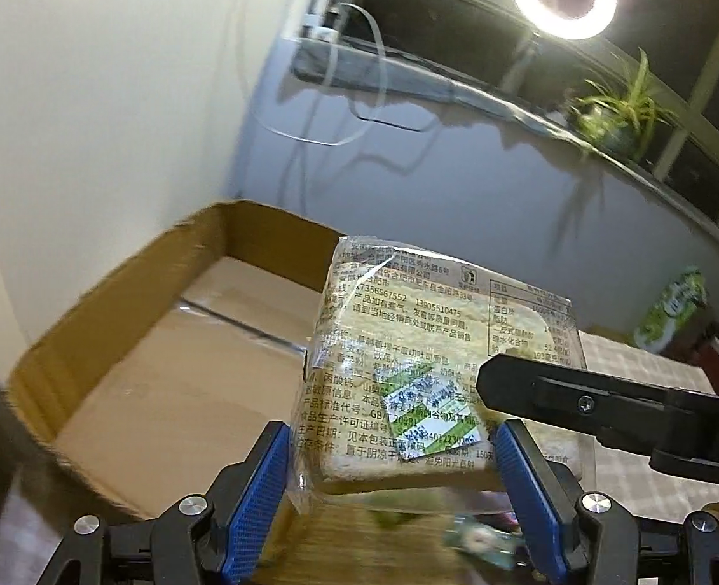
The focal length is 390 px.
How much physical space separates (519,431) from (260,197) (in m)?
0.778

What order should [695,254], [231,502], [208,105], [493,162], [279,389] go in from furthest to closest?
[695,254] → [493,162] → [208,105] → [279,389] → [231,502]

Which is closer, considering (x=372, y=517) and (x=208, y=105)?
(x=372, y=517)

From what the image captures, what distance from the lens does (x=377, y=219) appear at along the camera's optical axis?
0.820 meters

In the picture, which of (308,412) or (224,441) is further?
(224,441)

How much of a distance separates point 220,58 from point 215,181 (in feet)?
0.696

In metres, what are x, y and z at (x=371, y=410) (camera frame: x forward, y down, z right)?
(0.108, 0.033, 0.003)

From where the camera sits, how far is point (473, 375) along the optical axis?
0.123m

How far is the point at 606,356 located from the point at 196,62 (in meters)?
0.590

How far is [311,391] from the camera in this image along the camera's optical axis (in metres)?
0.111

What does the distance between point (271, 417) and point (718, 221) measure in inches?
97.35

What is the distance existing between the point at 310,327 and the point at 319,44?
55.7 cm

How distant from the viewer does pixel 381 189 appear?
2.562 feet

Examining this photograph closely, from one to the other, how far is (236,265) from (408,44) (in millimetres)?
1301

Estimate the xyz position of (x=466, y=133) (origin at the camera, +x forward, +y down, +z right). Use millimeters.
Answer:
(704, -314, 202)

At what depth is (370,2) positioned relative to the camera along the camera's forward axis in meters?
1.147

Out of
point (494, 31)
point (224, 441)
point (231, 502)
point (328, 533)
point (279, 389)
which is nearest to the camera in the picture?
point (231, 502)

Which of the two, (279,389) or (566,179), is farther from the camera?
(566,179)

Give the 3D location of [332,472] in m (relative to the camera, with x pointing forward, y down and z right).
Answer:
(0.097, 0.048, -0.008)

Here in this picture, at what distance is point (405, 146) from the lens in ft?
2.387

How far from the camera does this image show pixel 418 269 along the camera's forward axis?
0.459 ft

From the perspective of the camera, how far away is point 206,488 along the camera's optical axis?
7.45 inches

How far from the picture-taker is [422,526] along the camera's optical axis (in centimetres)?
20.5
